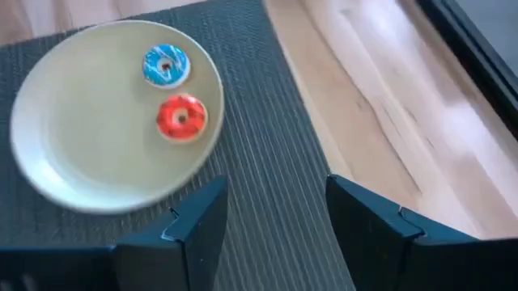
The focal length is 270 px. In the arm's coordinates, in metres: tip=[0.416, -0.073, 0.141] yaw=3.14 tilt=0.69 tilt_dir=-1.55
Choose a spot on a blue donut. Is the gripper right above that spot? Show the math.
Blue donut: at (166, 66)
Where the gripper would land: (271, 216)
Gap right in the image ≈ -0.106 m
Gap up in the image ≈ 0.145 m
Image right, in the arm's axes = (cos(yaw), sin(yaw)) = (cos(3.14), sin(3.14)) = (-1.000, 0.002)
Image up, in the arm's axes = (-sin(yaw), cos(yaw)) = (-0.002, -1.000)
Move = gap right × image right + gap up × image up = -0.106 × (-1.000, 0.002) + 0.145 × (-0.002, -1.000) = (0.106, -0.145) m
Target = tip + move = (0.416, -0.073) + (0.106, -0.145) = (0.522, -0.218) m
Length of the move = √(0.106² + (-0.145)²) = 0.180 m
Lined up (within 0.02 m)? 0.180 ≥ 0.02, so no
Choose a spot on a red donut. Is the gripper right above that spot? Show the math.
Red donut: at (181, 119)
Where the gripper would land: (271, 216)
Gap right in the image ≈ -0.085 m
Gap up in the image ≈ 0.087 m
Image right, in the arm's axes = (cos(yaw), sin(yaw)) = (cos(3.14), sin(3.14)) = (-1.000, 0.002)
Image up, in the arm's axes = (-sin(yaw), cos(yaw)) = (-0.002, -1.000)
Move = gap right × image right + gap up × image up = -0.085 × (-1.000, 0.002) + 0.087 × (-0.002, -1.000) = (0.085, -0.087) m
Target = tip + move = (0.416, -0.073) + (0.085, -0.087) = (0.501, -0.160) m
Length of the move = √(0.085² + (-0.087)²) = 0.122 m
Lined up (within 0.02 m)? 0.122 ≥ 0.02, so no
